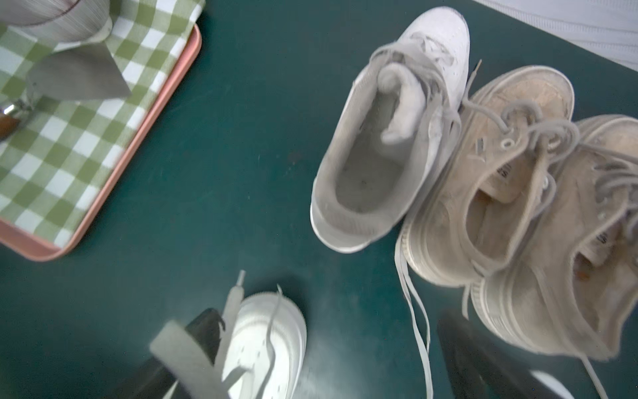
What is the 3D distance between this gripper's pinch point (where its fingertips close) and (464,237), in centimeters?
13.5

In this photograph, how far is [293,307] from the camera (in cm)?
22.6

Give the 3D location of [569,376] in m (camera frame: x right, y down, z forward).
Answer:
(0.253, 0.172, 0.228)

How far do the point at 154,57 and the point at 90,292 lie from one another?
0.862 ft

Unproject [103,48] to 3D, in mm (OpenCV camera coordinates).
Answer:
(-265, -168, 271)

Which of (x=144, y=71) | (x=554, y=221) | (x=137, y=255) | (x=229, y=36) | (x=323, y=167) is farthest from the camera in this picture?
(x=229, y=36)

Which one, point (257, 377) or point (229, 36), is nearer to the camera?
point (257, 377)

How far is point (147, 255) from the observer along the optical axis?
249mm

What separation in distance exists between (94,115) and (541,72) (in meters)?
0.504

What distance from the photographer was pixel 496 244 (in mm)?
188

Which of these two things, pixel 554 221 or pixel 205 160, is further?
pixel 205 160

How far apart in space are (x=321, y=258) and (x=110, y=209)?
0.250 meters

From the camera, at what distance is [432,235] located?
198 mm

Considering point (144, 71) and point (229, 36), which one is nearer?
point (144, 71)

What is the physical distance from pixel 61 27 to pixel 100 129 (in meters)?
0.097

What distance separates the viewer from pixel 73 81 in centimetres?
26.2

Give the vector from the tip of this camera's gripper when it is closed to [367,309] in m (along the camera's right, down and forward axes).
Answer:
(0.048, 0.062, 0.145)

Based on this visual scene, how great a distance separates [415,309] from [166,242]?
28.3cm

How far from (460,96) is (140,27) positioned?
0.391 metres

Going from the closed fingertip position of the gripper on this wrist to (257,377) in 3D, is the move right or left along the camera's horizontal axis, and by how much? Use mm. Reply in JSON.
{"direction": "left", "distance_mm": 57}

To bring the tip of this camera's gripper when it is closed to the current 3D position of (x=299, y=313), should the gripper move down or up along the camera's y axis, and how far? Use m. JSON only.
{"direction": "down", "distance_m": 0.059}

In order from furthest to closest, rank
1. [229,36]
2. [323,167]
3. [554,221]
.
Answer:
[229,36] > [554,221] > [323,167]

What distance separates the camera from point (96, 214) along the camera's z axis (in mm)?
256

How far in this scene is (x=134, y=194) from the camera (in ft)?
0.860

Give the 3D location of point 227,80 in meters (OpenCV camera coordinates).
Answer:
(-0.123, -0.142, 0.291)

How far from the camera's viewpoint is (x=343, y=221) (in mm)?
156

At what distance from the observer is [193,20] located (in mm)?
277
